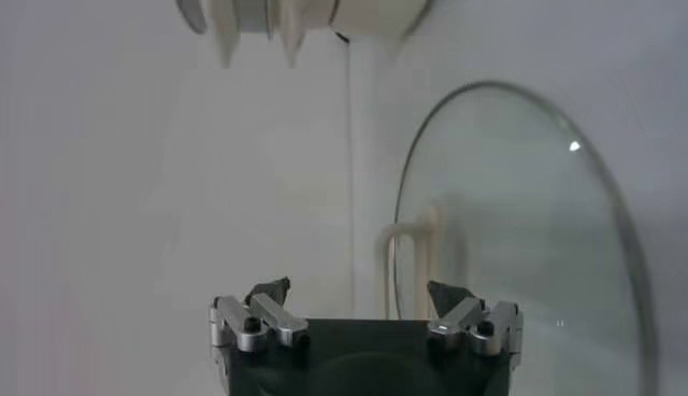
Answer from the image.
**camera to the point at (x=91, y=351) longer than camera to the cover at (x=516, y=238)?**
yes

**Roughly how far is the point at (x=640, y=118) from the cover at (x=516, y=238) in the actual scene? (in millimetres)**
97 millimetres

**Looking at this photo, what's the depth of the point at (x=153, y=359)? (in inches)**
22.1 inches

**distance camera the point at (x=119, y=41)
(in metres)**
0.590 metres

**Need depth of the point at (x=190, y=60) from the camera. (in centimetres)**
61.2 centimetres

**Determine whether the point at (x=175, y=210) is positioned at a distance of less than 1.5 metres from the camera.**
yes

